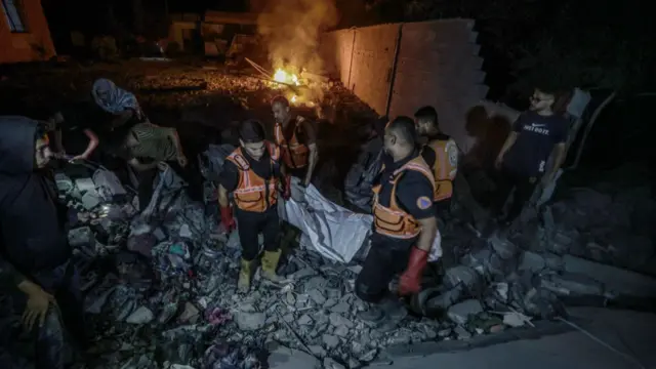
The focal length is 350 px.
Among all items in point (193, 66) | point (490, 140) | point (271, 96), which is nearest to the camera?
point (490, 140)

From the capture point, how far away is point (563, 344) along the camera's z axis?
3.02 m

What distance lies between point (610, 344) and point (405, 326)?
172 centimetres

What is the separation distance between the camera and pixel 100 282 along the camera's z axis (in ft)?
12.4

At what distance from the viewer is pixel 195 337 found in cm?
330

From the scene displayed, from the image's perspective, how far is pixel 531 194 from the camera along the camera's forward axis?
4.96 m

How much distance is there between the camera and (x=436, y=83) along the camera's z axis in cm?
785

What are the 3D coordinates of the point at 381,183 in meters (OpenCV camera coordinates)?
(0.49, 0.00, 3.21)

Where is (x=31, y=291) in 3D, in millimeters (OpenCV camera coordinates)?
(-1887, 681, 2232)

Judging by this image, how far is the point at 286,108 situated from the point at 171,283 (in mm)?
2677

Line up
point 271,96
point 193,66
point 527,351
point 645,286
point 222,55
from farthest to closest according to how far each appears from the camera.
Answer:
1. point 222,55
2. point 193,66
3. point 271,96
4. point 645,286
5. point 527,351

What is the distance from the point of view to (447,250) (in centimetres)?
459

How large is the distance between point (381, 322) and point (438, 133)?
2.22 metres

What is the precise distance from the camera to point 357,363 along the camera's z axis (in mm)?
3182

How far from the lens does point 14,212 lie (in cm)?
224

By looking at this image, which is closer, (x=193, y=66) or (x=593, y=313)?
(x=593, y=313)

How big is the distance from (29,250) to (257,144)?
6.18 feet

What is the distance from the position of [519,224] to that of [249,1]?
3045cm

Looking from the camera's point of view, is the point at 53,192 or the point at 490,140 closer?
the point at 53,192

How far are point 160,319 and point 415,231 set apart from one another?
2.62m

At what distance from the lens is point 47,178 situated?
98.3 inches

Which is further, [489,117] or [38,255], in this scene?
[489,117]

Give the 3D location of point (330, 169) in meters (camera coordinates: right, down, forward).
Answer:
(0.05, -0.27, 6.43)
